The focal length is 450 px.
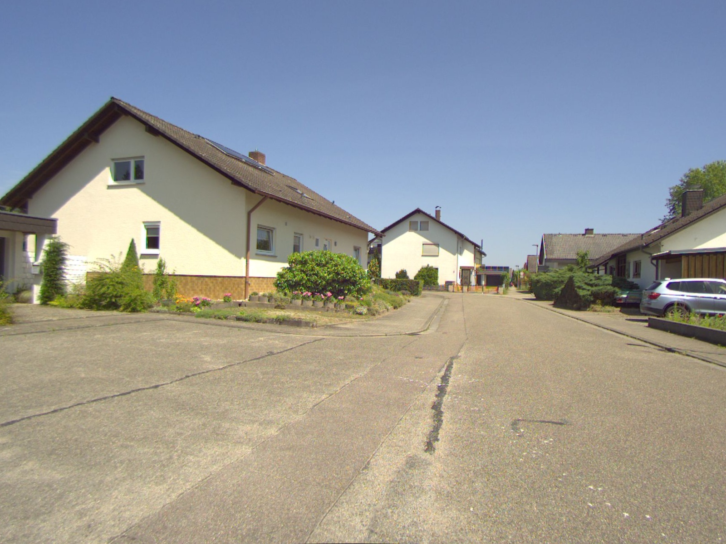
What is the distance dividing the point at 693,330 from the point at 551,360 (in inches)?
310

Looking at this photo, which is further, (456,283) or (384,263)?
(384,263)

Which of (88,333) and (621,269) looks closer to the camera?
(88,333)

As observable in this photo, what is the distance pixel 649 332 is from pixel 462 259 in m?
45.2

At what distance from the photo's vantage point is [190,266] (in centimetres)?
1748

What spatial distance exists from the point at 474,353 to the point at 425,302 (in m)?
14.7

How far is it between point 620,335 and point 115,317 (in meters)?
13.1

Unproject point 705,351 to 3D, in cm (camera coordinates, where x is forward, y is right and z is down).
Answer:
(962, 726, 161)

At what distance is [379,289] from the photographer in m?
21.3

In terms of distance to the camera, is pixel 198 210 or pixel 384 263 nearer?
pixel 198 210

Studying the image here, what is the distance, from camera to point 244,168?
18359mm

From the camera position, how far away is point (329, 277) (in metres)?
16.7

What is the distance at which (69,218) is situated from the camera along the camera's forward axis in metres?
19.7

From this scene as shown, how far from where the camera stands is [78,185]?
19.6m

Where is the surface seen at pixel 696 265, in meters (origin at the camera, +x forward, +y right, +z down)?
(19.54, 14.35, -0.25)

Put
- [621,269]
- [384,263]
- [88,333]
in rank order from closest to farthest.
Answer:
[88,333], [621,269], [384,263]

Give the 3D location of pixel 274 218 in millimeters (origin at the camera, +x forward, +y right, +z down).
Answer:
(18862, -3755, -2194)

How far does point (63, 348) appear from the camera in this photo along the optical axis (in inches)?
276

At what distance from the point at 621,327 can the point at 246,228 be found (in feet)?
43.0

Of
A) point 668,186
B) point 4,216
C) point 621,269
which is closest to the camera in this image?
point 4,216

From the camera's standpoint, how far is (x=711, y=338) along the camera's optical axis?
38.7 ft

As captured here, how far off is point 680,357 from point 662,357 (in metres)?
0.54

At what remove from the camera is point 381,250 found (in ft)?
182
